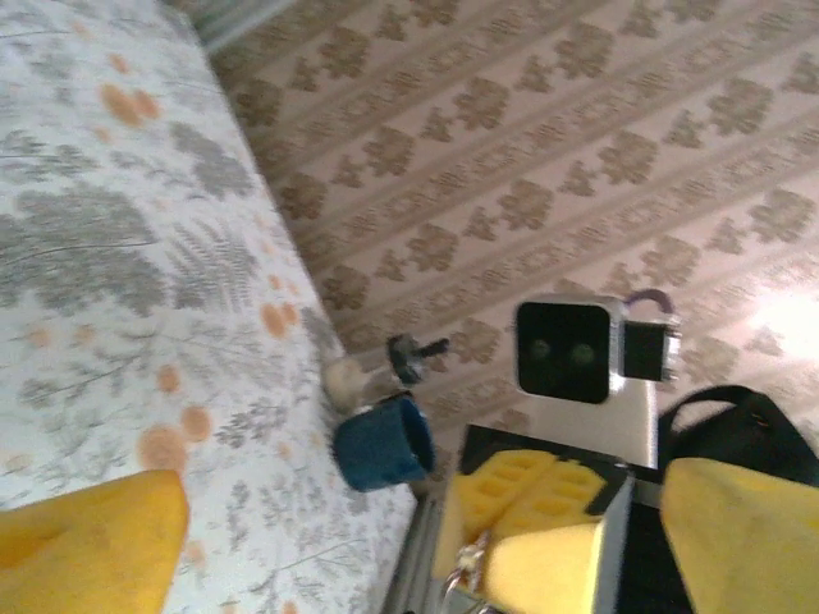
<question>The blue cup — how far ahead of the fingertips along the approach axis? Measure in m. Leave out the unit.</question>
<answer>0.333</answer>
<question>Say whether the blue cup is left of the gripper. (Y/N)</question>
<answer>Y.</answer>
